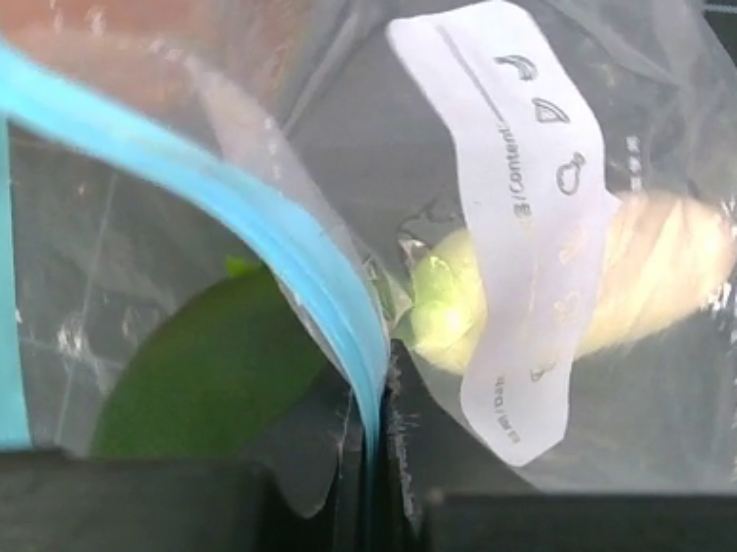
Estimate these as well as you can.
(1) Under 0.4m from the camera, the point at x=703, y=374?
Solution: yep
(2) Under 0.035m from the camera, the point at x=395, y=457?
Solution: nope
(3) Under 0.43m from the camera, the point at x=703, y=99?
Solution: yep
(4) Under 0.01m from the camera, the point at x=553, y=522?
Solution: nope
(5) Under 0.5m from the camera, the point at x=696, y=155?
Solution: yep
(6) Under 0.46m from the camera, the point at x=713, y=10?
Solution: yep
